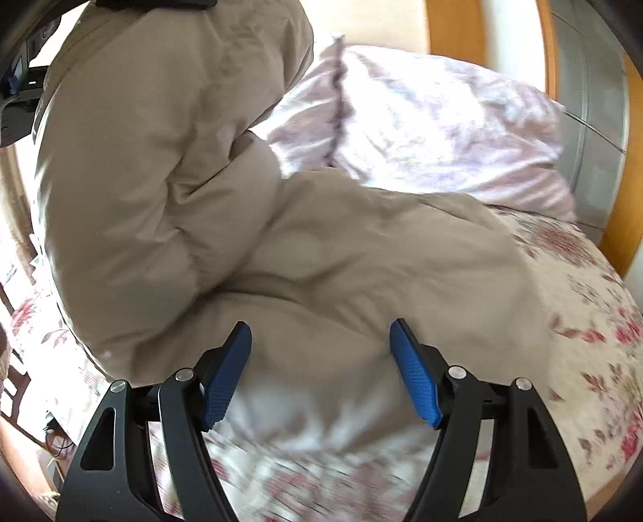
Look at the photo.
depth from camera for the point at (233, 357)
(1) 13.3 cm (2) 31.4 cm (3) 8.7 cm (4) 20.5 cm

3

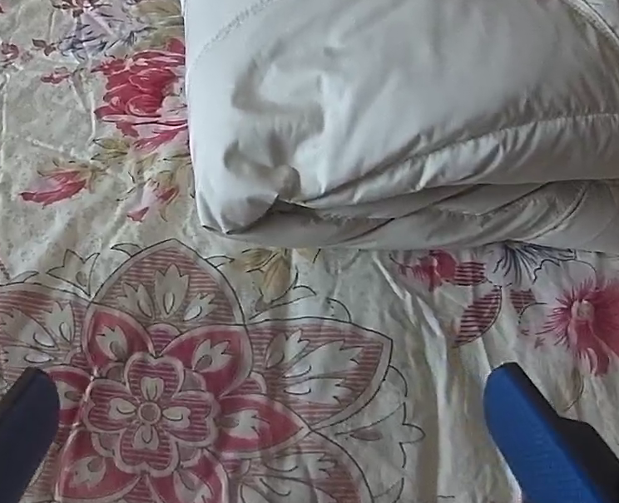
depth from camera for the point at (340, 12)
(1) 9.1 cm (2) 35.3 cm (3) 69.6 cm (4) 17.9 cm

4

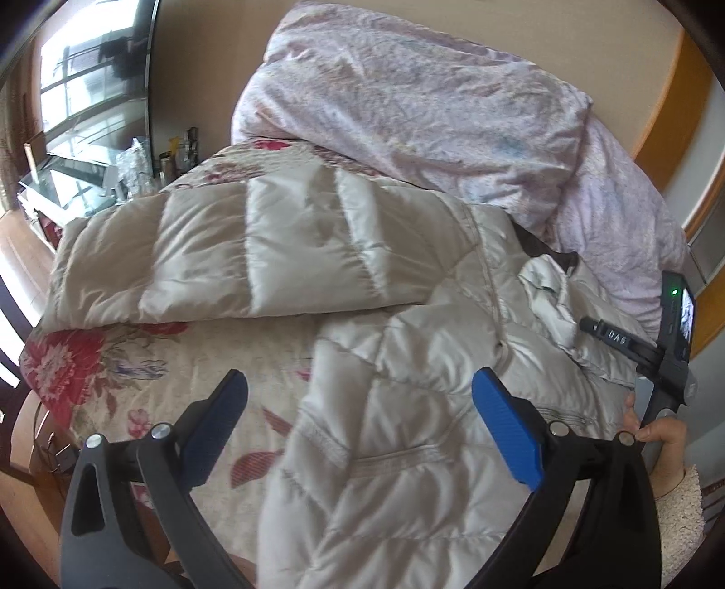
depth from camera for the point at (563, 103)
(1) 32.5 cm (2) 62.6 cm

1

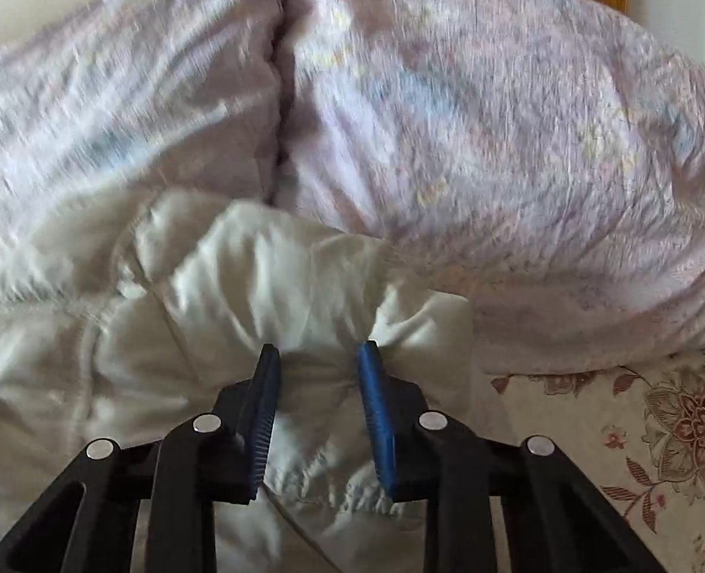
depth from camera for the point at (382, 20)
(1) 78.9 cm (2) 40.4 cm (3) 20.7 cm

3

